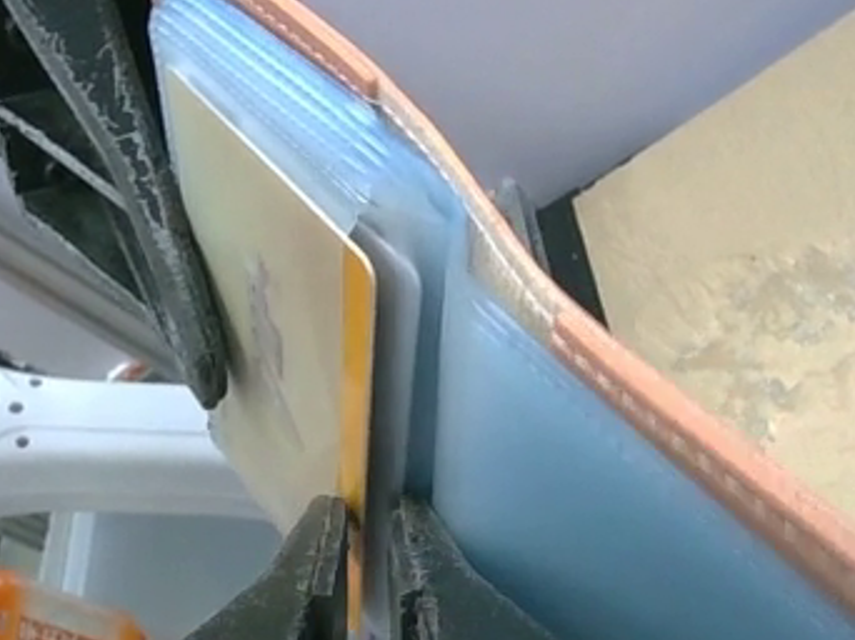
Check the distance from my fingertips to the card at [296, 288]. 4 cm
